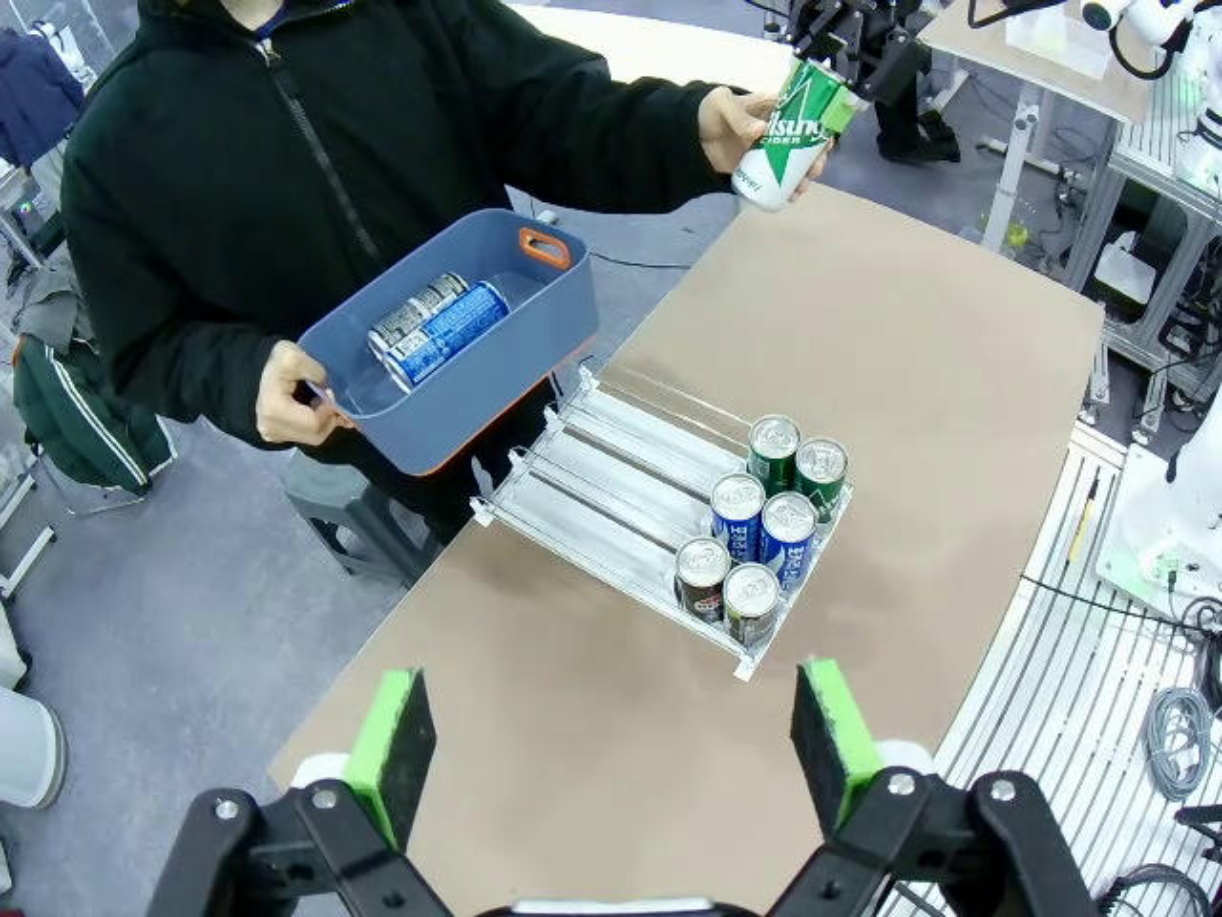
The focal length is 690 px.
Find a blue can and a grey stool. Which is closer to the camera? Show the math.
Blue can: at (451, 319), depth ≈ 65.5 cm
Grey stool: at (333, 497), depth ≈ 147.0 cm
Compare the depths: 65.5 < 147.0
Closer: blue can
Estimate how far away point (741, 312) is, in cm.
93.7
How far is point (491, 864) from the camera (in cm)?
62.0
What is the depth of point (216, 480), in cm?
209.2
